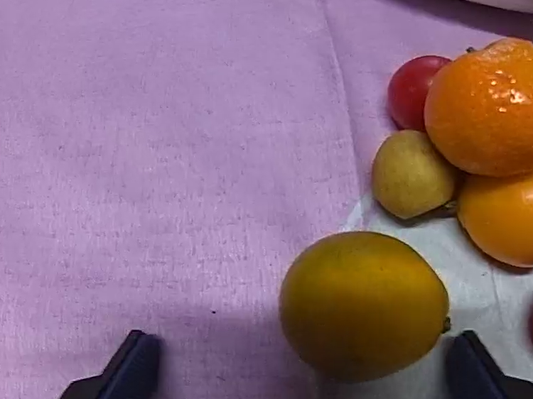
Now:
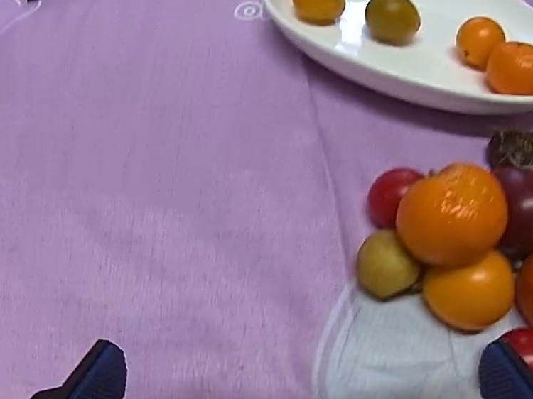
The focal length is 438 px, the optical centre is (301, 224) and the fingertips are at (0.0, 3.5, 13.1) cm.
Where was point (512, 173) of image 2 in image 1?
out of view
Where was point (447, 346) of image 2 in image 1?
[490, 288]
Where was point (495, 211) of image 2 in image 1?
out of view
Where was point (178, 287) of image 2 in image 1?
[140, 208]
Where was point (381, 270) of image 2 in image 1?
[405, 180]
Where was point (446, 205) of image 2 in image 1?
[496, 87]
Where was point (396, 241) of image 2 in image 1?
[424, 143]
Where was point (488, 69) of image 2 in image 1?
out of view
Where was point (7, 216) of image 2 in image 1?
out of view
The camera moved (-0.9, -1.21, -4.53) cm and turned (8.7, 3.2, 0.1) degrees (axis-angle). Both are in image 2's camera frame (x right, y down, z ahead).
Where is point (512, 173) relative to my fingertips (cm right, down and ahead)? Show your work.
In image 1: out of view, so can't triangulate
Depth by eye ≈ 17.5 cm
Right of the camera ≈ 9.3 cm
Down from the camera ≈ -2.2 cm
Offset = (right, down, depth) − fingertips = (9.3, -2.2, 17.5) − (0.0, 3.5, 13.1) = (9.3, -5.7, 4.4) cm
Between the fingers? no
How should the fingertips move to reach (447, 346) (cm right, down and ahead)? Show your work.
In image 1: (490, 288)
Lens distortion: significant, but it mostly cancels in the depth
Without the rotation = (490, 288) rotated by (-8.7, -3.2, -0.1) degrees = (468, 355)
Shift in x = 468 − 447 = 21 px
Pixels from centre = 468 − 301 = 167 px
Depth = (focal length × move right − pixels from centre × move ahead) / shift = (438 × (-0.9) − 167 × (-4.53)) / 21 = (-394.2 − (-756.51)) / 21 = 362.31 / 21 = 17.3 cm
Right of the camera ≈ 6.2 cm
Down from the camera ≈ 5.2 cm
Offset = (right, down, depth) − fingertips = (6.2, 5.2, 17.3) − (0.0, 3.5, 13.1) = (6.2, 1.7, 4.2) cm
Between the fingers? no
